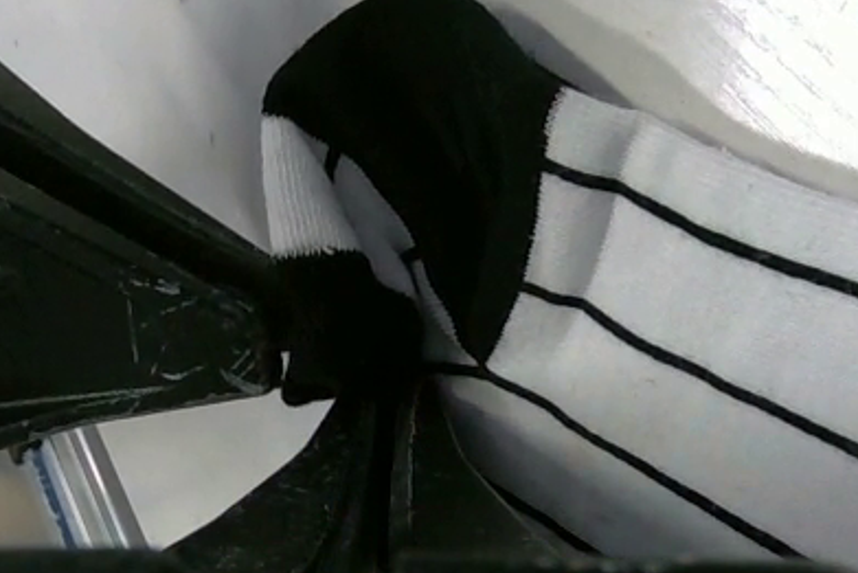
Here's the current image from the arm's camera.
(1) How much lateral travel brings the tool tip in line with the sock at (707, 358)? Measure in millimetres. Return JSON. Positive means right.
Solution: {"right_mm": 40}
